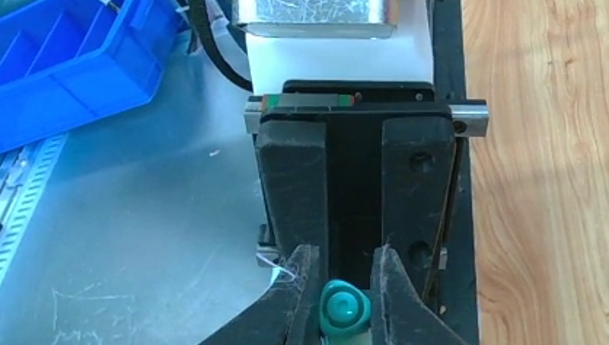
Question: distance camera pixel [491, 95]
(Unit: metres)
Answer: 0.510 metres

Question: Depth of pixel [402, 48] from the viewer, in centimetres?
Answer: 19.4 centimetres

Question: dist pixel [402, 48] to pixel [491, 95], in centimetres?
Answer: 34.1 centimetres

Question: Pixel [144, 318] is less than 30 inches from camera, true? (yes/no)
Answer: yes

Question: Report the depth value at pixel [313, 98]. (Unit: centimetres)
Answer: 20.2 centimetres

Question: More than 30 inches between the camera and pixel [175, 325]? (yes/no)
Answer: no

